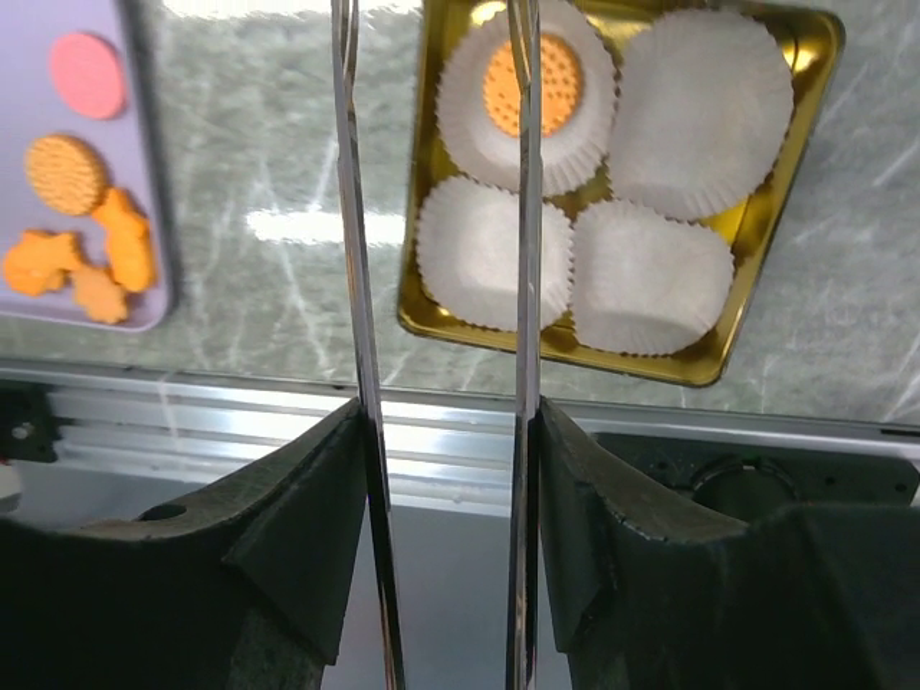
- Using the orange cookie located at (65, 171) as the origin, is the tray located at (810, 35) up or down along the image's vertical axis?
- Up
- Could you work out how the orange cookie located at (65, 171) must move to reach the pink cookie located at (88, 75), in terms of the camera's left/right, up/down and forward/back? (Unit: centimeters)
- 2.8 cm right, 4.8 cm up, 2.1 cm back
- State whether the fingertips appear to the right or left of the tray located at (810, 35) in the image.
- Left
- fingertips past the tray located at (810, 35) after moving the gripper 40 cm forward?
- Yes
